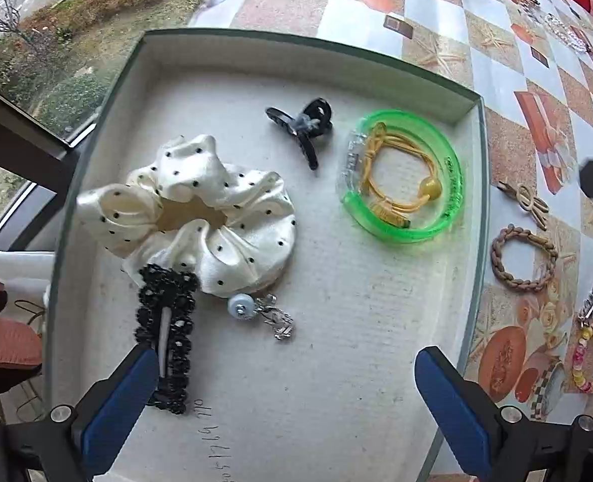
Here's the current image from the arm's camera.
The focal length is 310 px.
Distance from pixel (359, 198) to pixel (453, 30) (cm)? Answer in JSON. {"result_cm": 20.5}
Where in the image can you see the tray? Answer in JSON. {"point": [477, 152]}
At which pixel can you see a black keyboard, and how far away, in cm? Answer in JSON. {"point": null, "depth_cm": null}
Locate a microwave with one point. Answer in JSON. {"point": null}
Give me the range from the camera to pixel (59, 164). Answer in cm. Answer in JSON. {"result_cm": 49.6}
